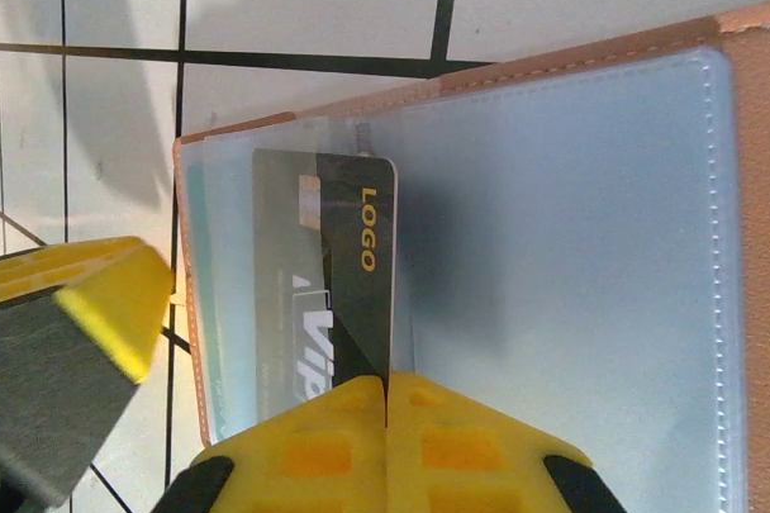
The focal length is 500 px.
**Question:** How much left-right adjustment before the fingers are lined up with the card holder at 752,227?
**Answer:** right 5.2 centimetres

